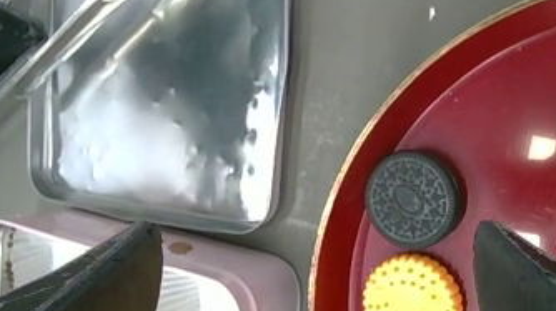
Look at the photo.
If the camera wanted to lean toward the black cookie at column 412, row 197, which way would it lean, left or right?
right
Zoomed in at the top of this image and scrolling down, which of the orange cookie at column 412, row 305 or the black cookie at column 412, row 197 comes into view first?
the black cookie
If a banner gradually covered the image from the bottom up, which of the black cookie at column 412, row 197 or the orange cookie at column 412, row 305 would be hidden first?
the orange cookie
